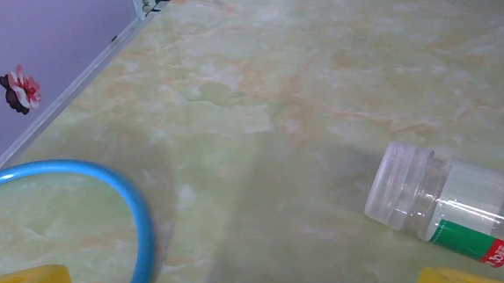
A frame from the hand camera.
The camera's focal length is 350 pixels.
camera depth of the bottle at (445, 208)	0.145 m
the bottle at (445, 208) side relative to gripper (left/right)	right
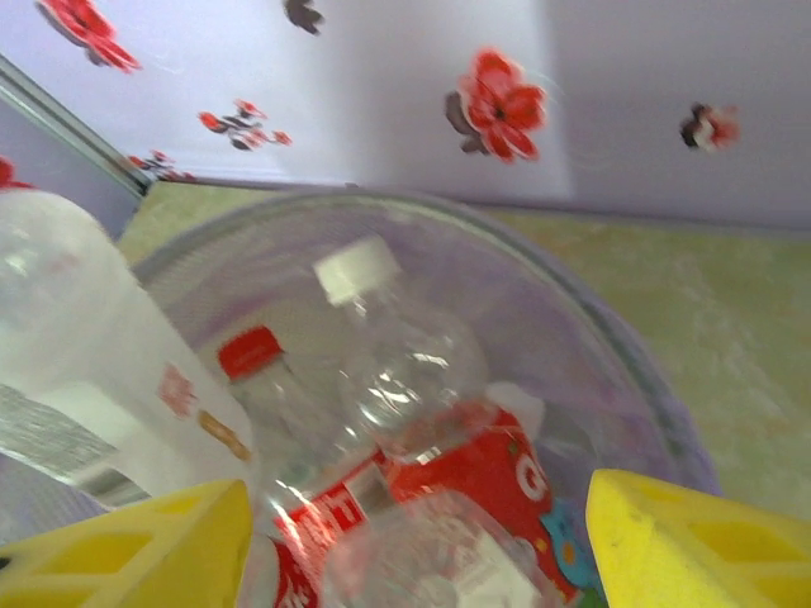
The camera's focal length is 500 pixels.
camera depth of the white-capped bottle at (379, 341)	0.191 m
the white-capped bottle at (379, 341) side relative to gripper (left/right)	left
